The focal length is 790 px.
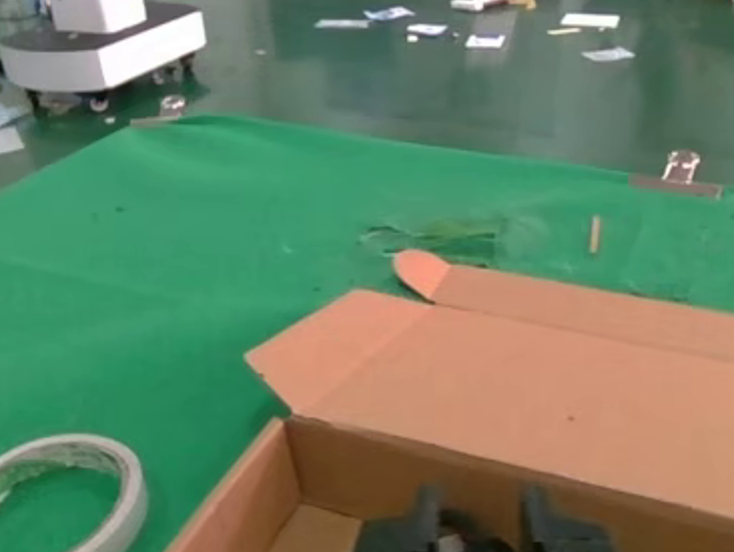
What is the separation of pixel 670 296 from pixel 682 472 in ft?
0.675

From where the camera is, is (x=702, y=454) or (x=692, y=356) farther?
(x=692, y=356)

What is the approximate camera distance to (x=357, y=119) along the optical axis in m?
2.758

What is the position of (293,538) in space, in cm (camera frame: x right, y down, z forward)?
(-3.3, 12.0, 37.3)

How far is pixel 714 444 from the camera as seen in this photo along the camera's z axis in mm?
349

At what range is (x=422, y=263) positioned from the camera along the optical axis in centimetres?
55.0

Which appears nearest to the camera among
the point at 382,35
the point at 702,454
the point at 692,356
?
the point at 702,454

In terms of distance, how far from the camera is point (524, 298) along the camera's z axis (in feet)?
1.690

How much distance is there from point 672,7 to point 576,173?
358.5 cm

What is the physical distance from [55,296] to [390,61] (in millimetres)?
2903

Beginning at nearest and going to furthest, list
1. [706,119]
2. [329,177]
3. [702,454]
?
[702,454] → [329,177] → [706,119]

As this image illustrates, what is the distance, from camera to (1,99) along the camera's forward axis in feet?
10.339

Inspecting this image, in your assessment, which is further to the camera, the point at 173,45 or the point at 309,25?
the point at 309,25

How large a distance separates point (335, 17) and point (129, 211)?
3.480 meters

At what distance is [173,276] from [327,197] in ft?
0.497

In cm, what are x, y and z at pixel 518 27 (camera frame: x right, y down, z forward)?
(71.4, -117.4, 359.2)

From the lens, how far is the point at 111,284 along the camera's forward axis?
0.577 metres

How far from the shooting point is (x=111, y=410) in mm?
462

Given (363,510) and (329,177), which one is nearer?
(363,510)

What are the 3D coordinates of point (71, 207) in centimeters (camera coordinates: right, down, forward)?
(-25.0, -5.9, 68.9)

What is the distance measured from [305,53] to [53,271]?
9.868 ft

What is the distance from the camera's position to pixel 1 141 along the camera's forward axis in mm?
2752

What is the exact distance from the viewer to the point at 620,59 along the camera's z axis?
3.163m
